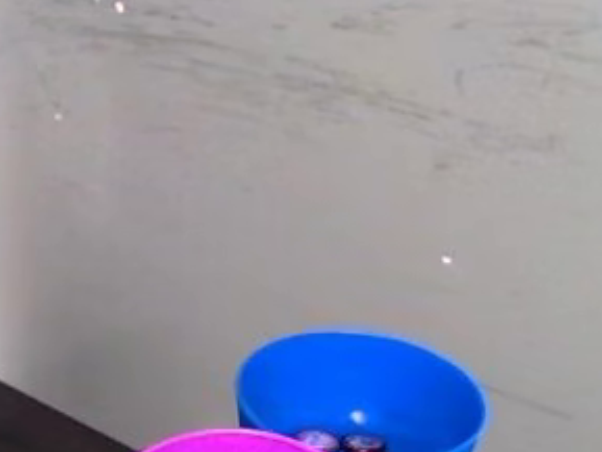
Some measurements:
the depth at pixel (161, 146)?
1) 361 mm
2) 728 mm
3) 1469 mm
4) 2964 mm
2) 728 mm
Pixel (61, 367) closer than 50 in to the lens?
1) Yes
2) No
1) Yes
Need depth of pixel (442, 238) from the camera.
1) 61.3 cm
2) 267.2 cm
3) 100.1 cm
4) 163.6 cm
1) 61.3 cm
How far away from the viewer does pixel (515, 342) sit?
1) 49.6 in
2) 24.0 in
2) 24.0 in
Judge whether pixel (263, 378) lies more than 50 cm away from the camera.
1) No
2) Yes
1) No
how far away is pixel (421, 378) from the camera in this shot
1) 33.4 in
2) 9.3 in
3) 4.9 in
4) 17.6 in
2) 9.3 in
